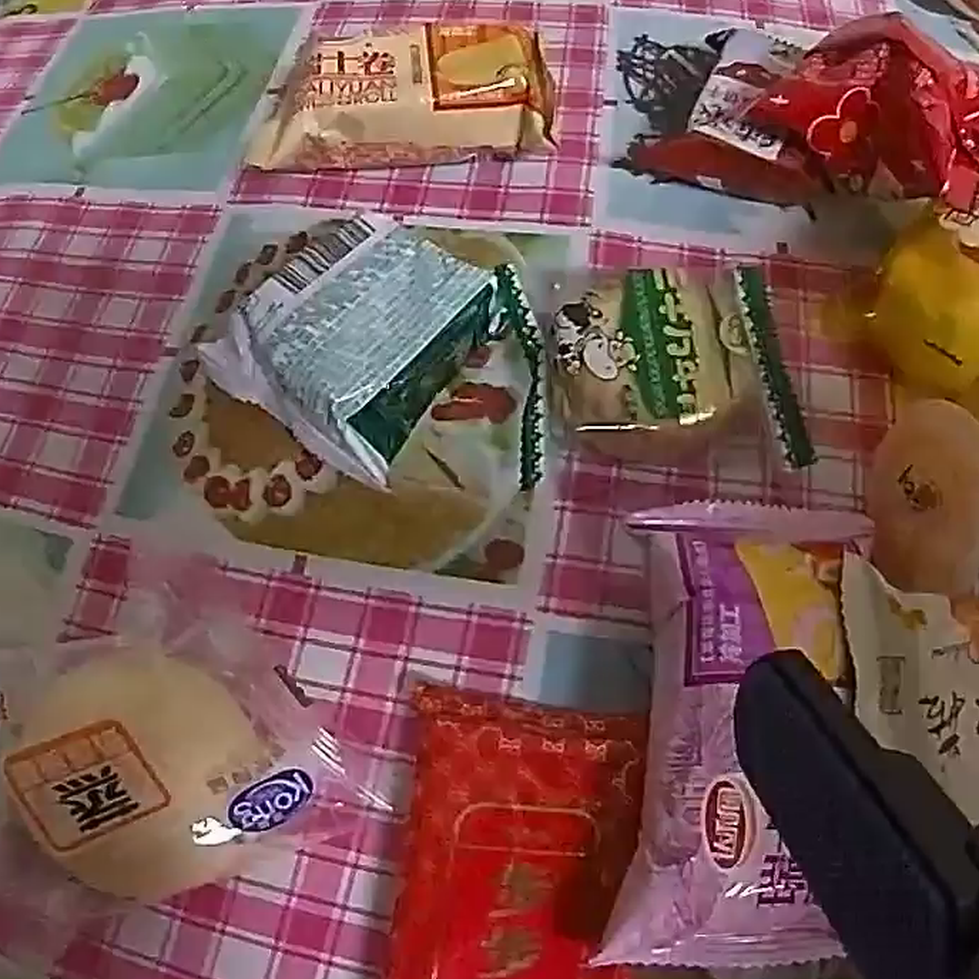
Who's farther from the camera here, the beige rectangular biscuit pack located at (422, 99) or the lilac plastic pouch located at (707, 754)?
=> beige rectangular biscuit pack
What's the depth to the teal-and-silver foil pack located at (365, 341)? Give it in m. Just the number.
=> 0.224
